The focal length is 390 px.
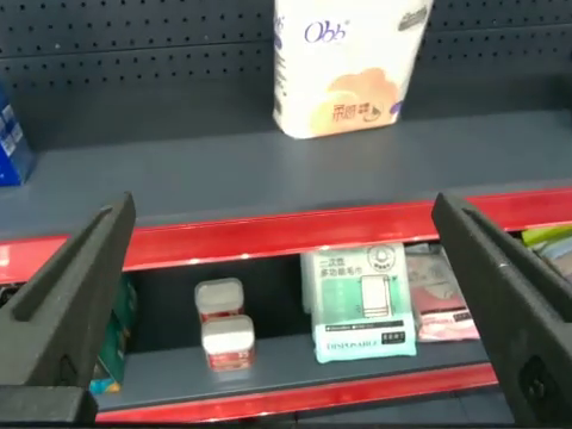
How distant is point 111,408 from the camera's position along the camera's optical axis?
62.2 centimetres

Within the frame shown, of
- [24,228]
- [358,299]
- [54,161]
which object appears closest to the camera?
[24,228]

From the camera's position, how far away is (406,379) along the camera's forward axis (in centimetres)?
70.7

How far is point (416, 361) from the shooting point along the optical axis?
2.332ft

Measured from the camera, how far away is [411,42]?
412 millimetres

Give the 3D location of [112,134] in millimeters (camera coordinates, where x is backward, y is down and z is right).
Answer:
(-467, -97, -211)

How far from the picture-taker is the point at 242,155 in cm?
43.6

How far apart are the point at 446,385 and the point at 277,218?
558mm

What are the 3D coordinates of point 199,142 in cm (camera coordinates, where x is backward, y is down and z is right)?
(-45.4, -8.3, -10.1)

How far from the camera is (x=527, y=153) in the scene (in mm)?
446

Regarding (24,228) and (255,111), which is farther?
(255,111)

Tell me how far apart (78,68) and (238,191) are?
1.144 feet

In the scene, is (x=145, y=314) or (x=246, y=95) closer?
(x=246, y=95)

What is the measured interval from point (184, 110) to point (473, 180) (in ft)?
1.147

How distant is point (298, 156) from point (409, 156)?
0.390 ft

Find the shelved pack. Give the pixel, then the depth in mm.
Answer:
(347,66), 407 mm

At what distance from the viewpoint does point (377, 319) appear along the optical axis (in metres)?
0.701

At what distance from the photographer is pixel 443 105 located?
1.740ft
